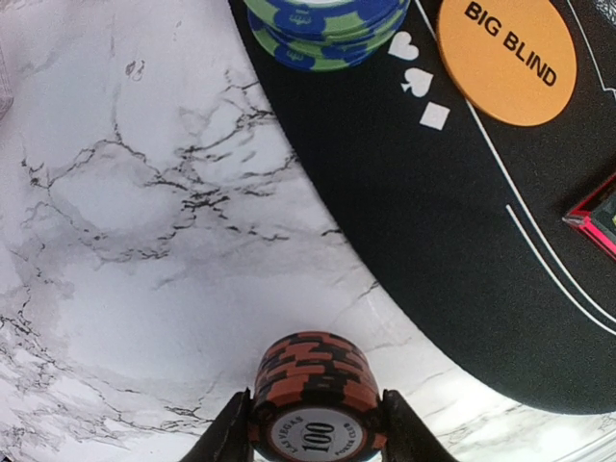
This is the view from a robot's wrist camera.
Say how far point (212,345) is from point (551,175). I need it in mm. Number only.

128

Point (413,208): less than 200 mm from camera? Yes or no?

yes

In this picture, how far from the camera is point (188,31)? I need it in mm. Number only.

79

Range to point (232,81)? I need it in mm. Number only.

84

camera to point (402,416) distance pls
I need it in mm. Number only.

74

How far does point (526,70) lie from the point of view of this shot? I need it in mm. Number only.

72

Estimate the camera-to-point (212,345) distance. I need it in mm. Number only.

107

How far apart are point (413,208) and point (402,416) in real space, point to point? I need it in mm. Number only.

57

